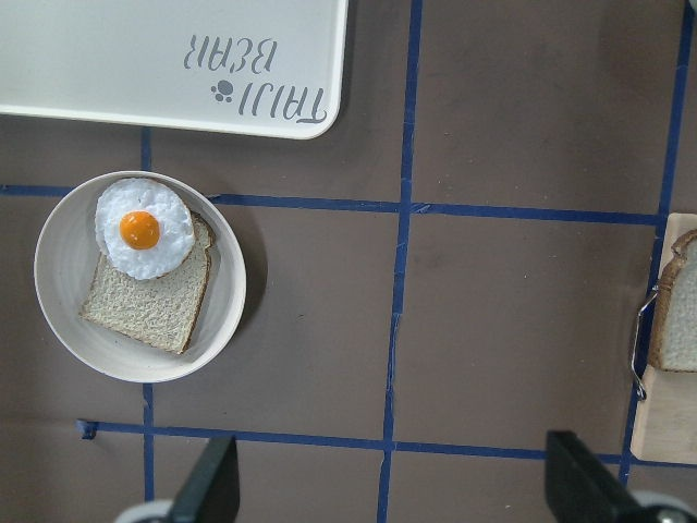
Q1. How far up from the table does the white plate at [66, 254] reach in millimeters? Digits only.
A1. 27

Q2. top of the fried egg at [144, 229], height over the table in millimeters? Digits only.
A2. 37

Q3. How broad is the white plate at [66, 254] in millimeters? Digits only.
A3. 197

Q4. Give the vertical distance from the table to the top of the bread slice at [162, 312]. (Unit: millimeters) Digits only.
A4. 22

